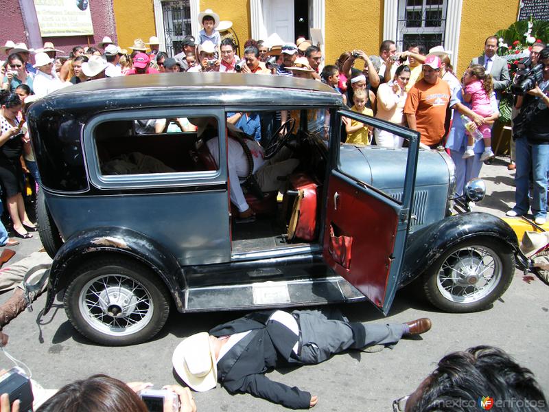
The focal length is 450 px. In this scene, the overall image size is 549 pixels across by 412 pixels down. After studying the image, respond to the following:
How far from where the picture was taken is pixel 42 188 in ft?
11.4

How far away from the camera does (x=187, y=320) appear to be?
156 inches

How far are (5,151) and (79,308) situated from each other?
290cm

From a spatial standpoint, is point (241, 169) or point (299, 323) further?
point (241, 169)

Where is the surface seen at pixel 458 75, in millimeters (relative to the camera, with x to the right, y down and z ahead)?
(3833, -2705, 9297)

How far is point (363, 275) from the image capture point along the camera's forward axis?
3414mm

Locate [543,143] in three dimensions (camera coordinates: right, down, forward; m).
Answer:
(3.26, -0.76, 5.43)

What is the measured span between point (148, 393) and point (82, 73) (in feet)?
19.2

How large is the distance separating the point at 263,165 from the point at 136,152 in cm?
122

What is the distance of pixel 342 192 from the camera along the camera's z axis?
11.6 ft

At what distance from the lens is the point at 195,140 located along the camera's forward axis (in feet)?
15.2

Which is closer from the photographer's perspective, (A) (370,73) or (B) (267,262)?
(B) (267,262)

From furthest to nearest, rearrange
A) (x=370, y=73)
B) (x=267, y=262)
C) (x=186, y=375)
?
(x=370, y=73) > (x=267, y=262) > (x=186, y=375)

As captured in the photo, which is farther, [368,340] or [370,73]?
[370,73]

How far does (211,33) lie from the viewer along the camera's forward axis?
9.48 meters

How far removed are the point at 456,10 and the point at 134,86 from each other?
7.86 metres

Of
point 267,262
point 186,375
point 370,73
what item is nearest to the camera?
point 186,375

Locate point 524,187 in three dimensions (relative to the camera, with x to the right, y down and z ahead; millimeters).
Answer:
(3256, -237, 5816)

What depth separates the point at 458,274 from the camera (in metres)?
3.83

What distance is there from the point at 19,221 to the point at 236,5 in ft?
24.2

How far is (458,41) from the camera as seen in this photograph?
9078 mm

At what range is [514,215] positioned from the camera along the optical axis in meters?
5.83

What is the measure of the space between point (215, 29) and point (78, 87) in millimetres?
6887
